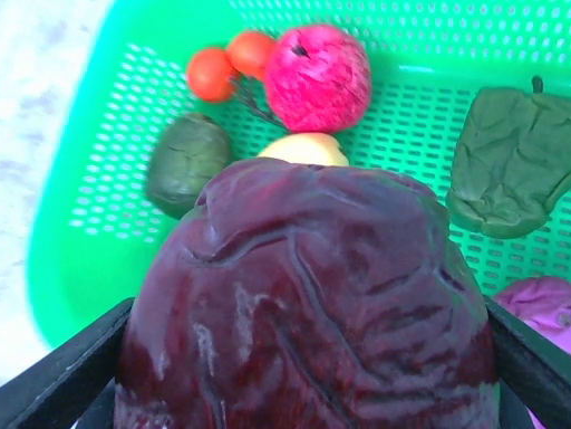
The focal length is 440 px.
How wide is the pink fruit at 318,77 from the gripper's point of view (millimetres)? Just the number.

65

